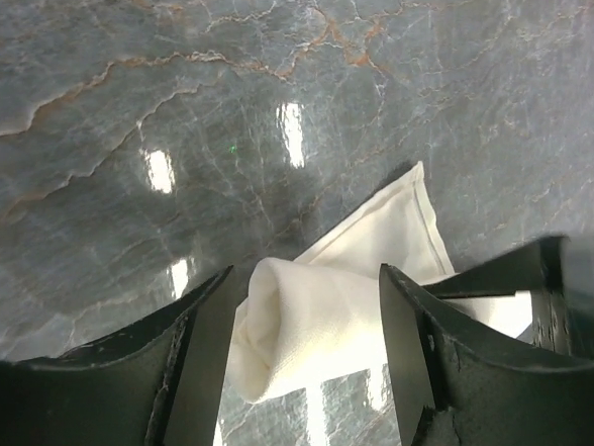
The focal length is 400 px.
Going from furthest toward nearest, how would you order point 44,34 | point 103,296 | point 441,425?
point 103,296 → point 44,34 → point 441,425

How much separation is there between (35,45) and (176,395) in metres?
0.113

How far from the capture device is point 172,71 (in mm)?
148

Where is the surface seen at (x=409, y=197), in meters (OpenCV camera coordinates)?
(0.071, -0.016, 0.248)

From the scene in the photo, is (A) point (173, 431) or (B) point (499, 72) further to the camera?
(B) point (499, 72)

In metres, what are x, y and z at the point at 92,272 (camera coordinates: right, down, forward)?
(-0.074, 0.018, 0.146)

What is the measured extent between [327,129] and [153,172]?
0.289 ft

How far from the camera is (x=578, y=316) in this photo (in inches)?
5.52

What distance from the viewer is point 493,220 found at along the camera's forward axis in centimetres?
32.2

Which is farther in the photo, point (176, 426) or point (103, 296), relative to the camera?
point (103, 296)

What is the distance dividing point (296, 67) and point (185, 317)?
12.8 centimetres

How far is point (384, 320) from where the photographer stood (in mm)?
138

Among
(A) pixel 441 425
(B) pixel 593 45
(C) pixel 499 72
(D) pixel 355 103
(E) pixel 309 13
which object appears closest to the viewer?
(A) pixel 441 425

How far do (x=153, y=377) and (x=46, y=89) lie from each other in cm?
10.3

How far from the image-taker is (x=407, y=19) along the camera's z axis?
0.216m

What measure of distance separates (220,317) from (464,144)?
0.728 ft

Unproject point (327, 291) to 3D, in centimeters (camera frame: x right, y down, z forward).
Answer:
(1.4, 3.2, 18.2)

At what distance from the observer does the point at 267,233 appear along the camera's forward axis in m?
0.188

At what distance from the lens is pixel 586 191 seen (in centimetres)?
44.7

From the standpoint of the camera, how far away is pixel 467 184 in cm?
28.6

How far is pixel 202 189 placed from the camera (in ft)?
0.541

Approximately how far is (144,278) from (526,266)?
0.507 feet

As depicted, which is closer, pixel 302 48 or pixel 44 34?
pixel 44 34
